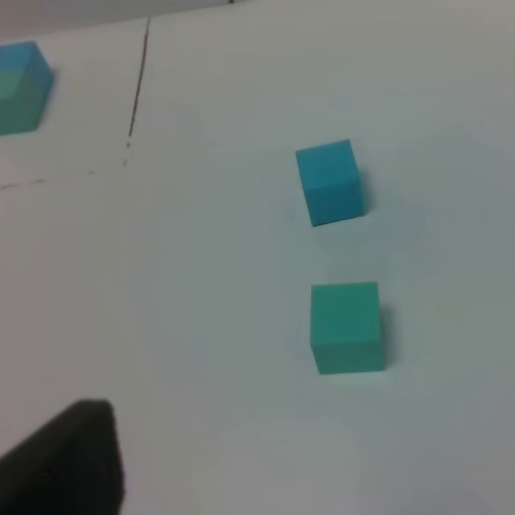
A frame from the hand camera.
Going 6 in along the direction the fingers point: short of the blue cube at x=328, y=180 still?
yep
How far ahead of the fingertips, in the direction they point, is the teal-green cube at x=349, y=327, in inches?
9.1
